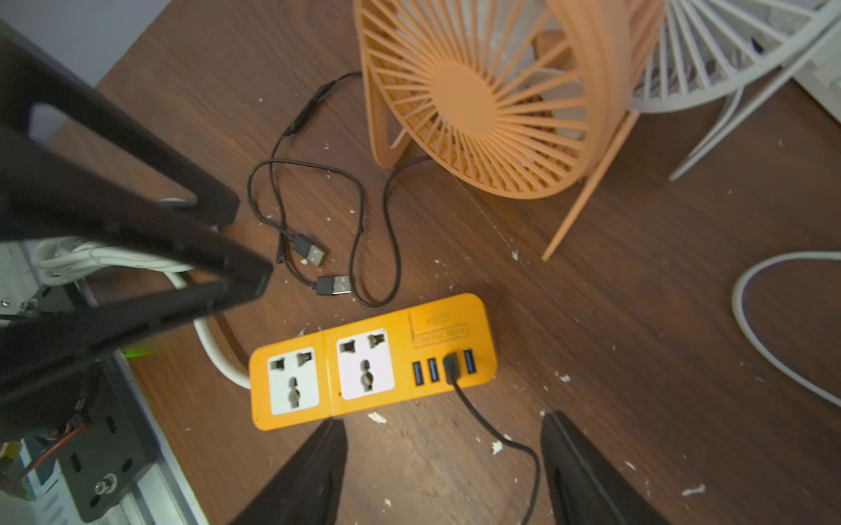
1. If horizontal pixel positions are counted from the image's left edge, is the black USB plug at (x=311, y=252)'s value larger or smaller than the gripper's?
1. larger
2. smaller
2.
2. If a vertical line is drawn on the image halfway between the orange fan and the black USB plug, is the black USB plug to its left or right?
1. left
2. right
1.
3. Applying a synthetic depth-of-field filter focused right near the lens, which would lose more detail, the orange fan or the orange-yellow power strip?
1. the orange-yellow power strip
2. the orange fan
1.
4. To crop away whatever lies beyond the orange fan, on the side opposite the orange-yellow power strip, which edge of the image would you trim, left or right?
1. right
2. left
1.
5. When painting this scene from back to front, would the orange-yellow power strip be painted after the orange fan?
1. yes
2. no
2.
